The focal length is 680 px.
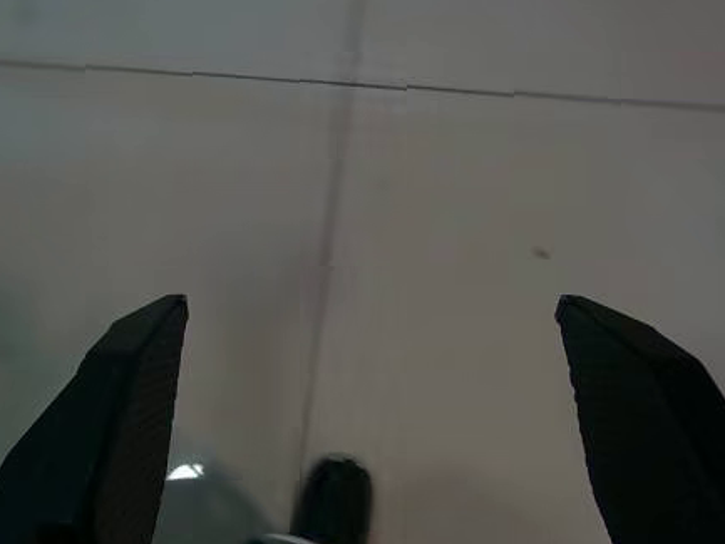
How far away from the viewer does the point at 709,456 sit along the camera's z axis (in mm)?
79

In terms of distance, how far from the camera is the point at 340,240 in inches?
29.31

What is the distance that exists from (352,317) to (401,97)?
0.879 ft

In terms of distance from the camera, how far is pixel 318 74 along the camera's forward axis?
2.679 feet

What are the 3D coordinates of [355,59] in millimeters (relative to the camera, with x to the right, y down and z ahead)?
(-9, -258, 818)

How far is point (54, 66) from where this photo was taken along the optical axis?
84.3 cm

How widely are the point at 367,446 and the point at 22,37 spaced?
2.252ft

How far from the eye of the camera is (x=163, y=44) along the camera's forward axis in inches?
33.11

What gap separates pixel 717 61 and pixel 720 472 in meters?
0.918

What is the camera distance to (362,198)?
2.443 feet

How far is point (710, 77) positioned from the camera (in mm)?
857

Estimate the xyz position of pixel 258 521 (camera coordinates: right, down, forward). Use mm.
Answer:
(-102, 241, 670)

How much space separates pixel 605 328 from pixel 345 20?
2.612 feet

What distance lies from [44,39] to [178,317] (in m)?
0.897

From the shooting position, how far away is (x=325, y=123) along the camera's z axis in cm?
79.8

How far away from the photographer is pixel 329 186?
0.766 metres

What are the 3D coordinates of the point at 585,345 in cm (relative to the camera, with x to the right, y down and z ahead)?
(3.4, 1.1, 11.1)

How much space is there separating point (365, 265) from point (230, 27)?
0.368 metres
